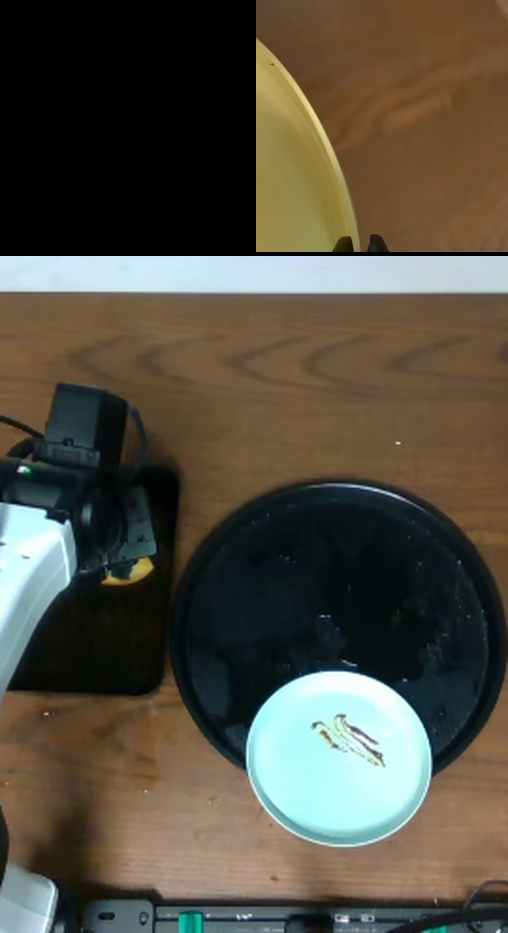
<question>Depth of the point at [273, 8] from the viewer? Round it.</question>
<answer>Looks like 13in.</answer>
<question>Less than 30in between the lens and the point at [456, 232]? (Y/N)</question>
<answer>Y</answer>
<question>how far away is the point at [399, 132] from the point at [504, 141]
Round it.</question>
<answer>Somewhere around 5in.</answer>
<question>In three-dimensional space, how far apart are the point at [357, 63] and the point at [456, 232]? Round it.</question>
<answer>Approximately 8in.</answer>
